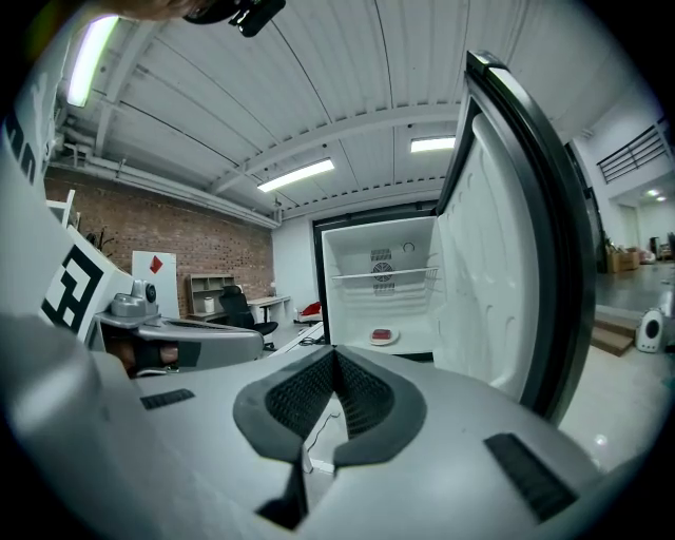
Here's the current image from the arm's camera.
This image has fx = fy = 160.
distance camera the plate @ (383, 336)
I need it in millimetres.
Approximately 556 mm.

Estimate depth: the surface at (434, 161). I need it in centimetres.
Approximately 225.3 cm.

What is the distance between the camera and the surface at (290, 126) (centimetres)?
Approximately 149.5 cm.

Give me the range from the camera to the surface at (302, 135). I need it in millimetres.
Approximately 1643 mm.

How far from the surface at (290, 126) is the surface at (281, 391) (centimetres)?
Approximately 232.5 cm.

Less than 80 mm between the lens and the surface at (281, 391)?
Yes.

